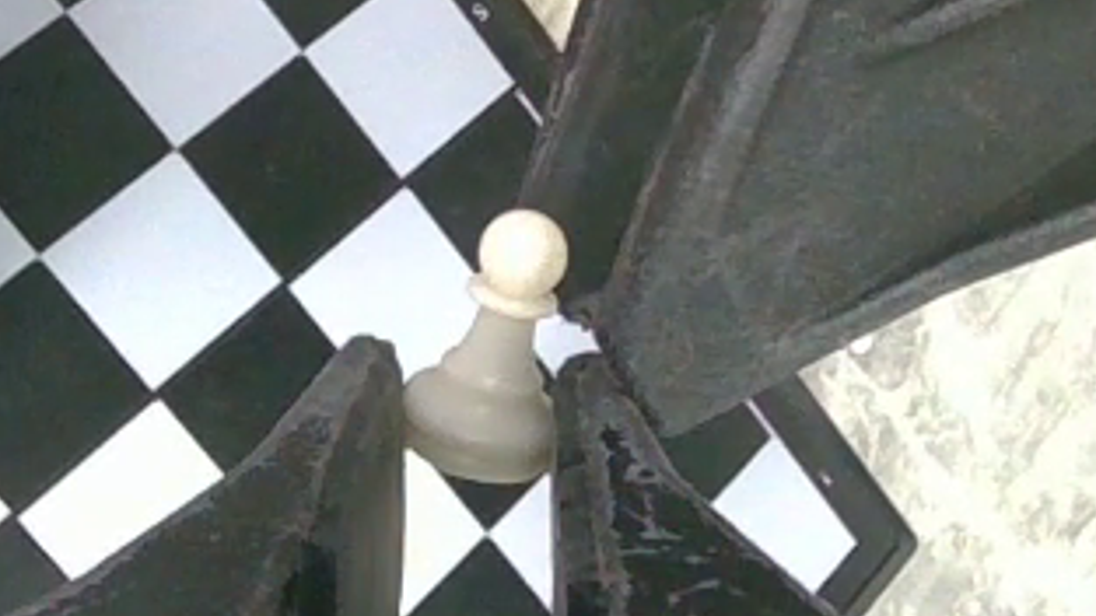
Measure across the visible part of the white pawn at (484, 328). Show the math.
Physical span ≈ 2.4 cm
Edge pixels: (476, 481), (491, 222)
Apparent span = √((491 - 476)² + (481 - 222)²) = 259 px
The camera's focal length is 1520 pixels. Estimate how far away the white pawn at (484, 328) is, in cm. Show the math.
Distance from the camera = focal length × physical span / apparent span = 1520 × 2.4 / 259 = 14.1 cm
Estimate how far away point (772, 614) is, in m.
0.084
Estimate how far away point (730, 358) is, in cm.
12.4
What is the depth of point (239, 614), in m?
0.083
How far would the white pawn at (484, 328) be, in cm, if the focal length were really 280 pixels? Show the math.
Distance from the camera = focal length × physical span / apparent span = 280 × 2.4 / 259 = 2.6 cm
